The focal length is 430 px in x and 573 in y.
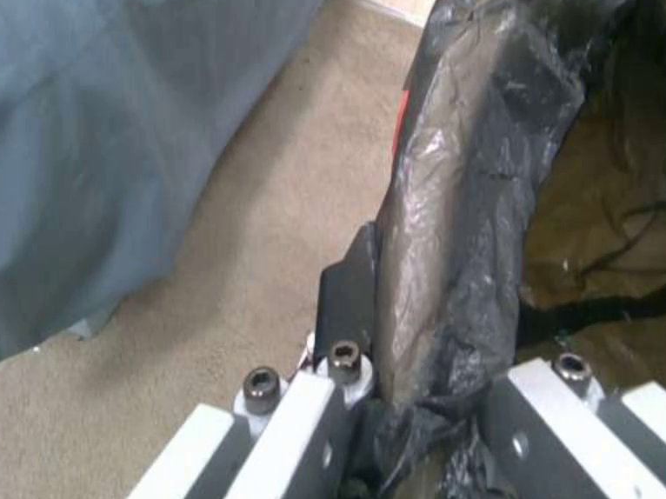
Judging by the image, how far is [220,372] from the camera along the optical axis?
0.45 meters

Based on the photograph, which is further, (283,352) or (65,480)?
(283,352)

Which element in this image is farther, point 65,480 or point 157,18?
point 65,480

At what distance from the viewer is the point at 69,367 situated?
42.1cm

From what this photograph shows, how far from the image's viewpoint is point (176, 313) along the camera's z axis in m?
0.47

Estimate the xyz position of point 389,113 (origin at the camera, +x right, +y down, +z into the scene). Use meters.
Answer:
(0.097, -0.173, 0.725)

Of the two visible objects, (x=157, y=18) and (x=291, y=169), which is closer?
(x=157, y=18)

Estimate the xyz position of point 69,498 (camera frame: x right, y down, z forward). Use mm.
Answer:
(-221, 157, 366)

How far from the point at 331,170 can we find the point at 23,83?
17.31 inches

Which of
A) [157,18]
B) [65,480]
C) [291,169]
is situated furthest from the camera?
[291,169]

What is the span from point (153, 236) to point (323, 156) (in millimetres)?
363

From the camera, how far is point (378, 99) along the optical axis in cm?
74.1

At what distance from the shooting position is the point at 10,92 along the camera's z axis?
0.21 metres

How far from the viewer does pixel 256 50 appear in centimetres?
44.0

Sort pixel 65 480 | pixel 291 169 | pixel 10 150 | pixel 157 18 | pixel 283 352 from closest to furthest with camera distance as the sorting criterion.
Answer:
pixel 10 150 → pixel 157 18 → pixel 65 480 → pixel 283 352 → pixel 291 169

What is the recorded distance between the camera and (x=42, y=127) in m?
0.22

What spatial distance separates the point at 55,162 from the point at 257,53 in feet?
0.83

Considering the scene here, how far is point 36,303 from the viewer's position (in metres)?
0.24

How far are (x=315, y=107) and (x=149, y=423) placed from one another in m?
0.44

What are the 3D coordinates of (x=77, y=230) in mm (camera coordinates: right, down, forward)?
(-149, -8, 254)

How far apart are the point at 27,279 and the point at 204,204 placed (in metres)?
0.33

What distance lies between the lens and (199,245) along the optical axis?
1.713 ft

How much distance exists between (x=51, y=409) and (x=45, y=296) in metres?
0.20
